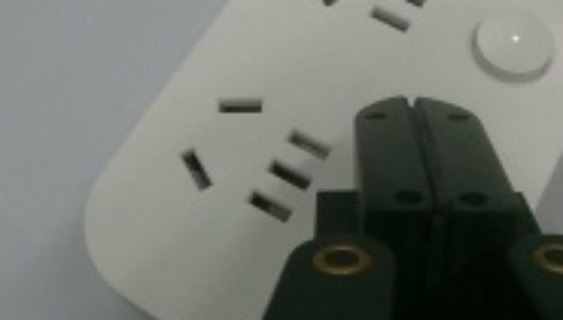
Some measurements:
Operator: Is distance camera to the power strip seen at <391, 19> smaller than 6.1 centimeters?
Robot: no
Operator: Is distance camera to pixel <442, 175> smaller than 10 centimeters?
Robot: yes
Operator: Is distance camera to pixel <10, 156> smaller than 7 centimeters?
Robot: no
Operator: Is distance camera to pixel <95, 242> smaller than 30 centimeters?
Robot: yes
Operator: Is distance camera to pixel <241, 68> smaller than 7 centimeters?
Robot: no
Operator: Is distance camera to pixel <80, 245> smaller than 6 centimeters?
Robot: no
